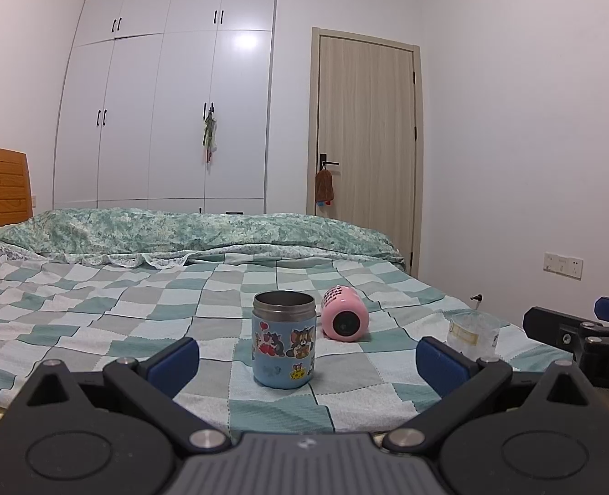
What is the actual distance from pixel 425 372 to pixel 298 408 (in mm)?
255

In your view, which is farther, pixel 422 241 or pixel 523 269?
pixel 422 241

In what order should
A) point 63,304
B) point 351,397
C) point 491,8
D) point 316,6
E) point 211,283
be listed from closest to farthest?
1. point 351,397
2. point 63,304
3. point 211,283
4. point 491,8
5. point 316,6

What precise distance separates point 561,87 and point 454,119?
1003mm

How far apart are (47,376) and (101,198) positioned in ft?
8.564

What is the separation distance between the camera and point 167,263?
3.669ft

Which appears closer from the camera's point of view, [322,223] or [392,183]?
[322,223]

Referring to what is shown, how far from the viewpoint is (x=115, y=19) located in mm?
1999

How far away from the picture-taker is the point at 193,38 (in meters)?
2.150

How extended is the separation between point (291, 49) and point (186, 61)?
31.38 inches

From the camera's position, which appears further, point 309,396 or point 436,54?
point 436,54

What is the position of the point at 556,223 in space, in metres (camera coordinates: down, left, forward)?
(-0.125, -1.209, 1.305)

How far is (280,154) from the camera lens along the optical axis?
2385 millimetres

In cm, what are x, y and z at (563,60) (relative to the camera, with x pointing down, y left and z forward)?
(-91.9, -124.1, 109.4)

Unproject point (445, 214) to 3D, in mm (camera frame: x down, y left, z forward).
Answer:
(-246, -1025, 2327)

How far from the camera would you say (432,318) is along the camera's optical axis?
607 millimetres

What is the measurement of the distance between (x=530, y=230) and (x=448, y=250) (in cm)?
81.6

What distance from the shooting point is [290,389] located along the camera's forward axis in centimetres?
39.4

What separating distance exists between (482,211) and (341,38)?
1693 millimetres

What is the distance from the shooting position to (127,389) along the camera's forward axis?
7.6cm

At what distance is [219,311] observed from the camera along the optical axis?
69.4 centimetres

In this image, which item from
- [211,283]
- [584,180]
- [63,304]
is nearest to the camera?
[63,304]

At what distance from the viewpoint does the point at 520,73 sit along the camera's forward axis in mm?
1422
